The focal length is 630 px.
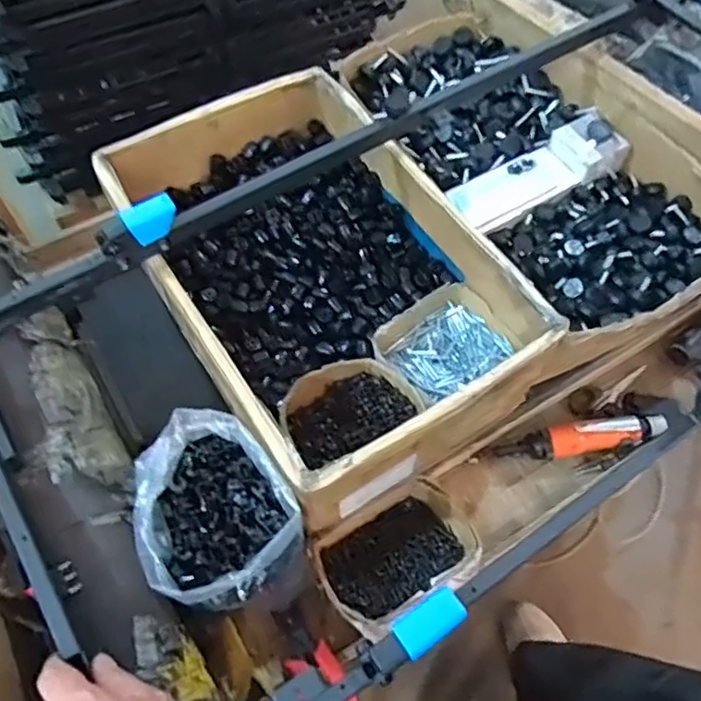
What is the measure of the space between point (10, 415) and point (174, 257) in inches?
12.74

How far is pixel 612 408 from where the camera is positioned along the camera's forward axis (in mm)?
871

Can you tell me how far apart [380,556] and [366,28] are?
162.6 cm

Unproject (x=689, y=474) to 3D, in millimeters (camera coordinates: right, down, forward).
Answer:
(774, 284, 1430)

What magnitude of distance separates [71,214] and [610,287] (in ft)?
4.668

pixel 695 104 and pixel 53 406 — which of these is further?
pixel 695 104

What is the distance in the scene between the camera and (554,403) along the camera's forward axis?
0.853 metres

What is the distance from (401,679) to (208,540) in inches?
35.02

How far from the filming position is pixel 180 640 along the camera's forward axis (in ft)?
1.786

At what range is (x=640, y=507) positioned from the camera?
141.7 cm

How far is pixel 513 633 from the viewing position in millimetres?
1316

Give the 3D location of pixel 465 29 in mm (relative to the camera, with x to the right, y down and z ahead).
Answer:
(189, -527, 1027)

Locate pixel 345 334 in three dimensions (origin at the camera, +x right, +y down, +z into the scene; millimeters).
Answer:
(-7, -22, 836)

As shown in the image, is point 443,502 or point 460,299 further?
point 460,299

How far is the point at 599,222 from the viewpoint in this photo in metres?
0.901

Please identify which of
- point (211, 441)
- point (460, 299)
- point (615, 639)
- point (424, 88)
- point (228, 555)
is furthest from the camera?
point (615, 639)

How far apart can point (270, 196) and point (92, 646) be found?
609mm

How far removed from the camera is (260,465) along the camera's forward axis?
0.614 meters

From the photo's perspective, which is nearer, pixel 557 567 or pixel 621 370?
pixel 621 370

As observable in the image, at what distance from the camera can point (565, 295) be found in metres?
0.826

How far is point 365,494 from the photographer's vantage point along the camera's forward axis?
2.256 ft

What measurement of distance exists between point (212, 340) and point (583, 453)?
0.507 m

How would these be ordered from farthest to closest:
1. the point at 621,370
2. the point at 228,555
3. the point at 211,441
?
the point at 621,370 > the point at 211,441 > the point at 228,555
